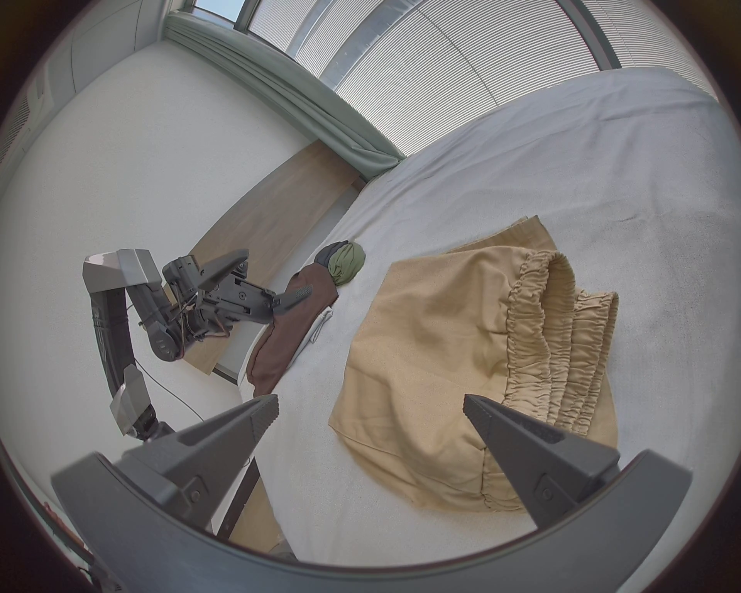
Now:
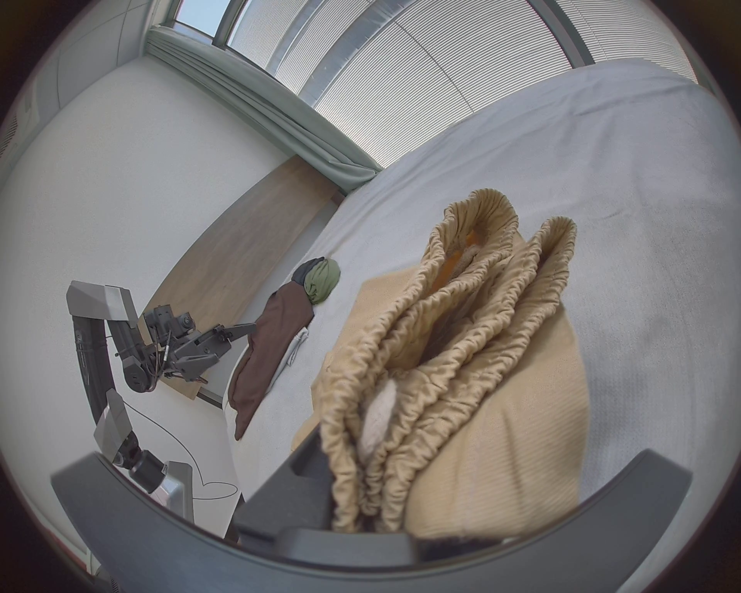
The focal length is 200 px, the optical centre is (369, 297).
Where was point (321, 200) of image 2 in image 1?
[342, 185]
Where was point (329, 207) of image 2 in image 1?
[349, 193]
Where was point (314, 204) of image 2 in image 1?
[335, 189]
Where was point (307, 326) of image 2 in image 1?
[331, 305]
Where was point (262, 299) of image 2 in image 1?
[282, 279]
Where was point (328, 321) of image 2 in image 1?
[354, 301]
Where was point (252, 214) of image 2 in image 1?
[274, 196]
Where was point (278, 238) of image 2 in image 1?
[299, 221]
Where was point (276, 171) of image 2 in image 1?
[298, 155]
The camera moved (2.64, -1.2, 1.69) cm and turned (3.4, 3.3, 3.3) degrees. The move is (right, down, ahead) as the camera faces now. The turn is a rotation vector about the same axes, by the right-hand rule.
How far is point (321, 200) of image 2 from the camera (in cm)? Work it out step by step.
Same point in image 1: (342, 185)
Lens distortion: too large to triangulate
Depth ≈ 120.7 cm
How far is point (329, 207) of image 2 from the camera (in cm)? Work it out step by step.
Same point in image 1: (349, 193)
Lens distortion: too large to triangulate
Depth ≈ 124.2 cm
